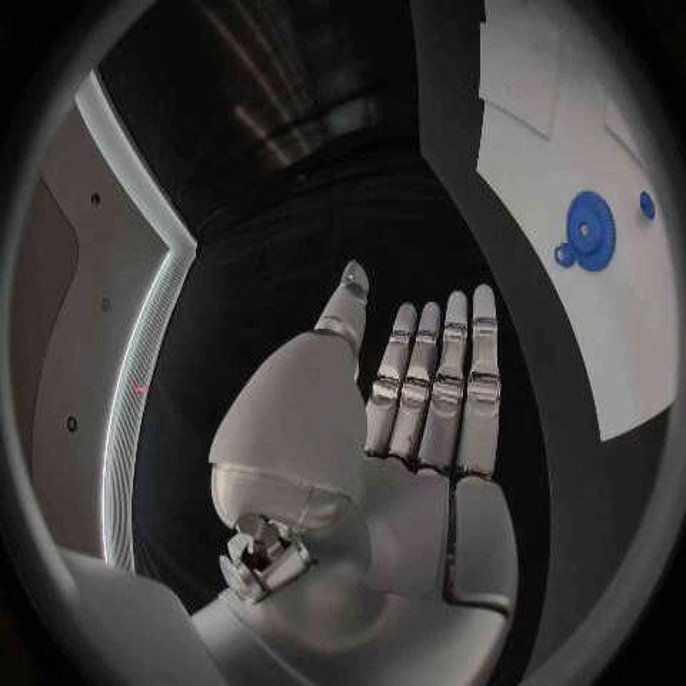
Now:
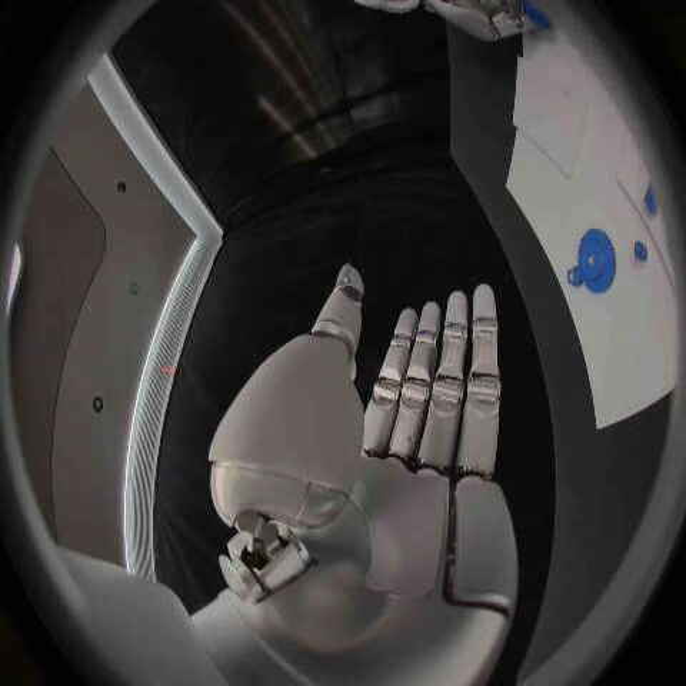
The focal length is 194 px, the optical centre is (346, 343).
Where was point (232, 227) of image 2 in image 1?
[206, 240]
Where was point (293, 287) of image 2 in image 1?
[264, 299]
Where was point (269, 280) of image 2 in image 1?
[241, 293]
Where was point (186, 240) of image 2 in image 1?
[159, 254]
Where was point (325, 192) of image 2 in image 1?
[298, 200]
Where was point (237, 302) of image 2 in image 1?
[210, 316]
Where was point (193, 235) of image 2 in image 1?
[166, 248]
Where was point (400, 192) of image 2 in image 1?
[374, 196]
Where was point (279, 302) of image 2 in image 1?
[250, 314]
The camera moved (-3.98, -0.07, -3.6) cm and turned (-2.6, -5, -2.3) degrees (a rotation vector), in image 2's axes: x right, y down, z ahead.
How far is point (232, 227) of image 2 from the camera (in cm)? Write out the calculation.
Same point in image 1: (206, 240)
Lens distortion: too large to triangulate
Estimated depth ≈ 146.7 cm
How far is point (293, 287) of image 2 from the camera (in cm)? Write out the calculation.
Same point in image 1: (264, 299)
Lens distortion: too large to triangulate
Estimated depth ≈ 90.3 cm
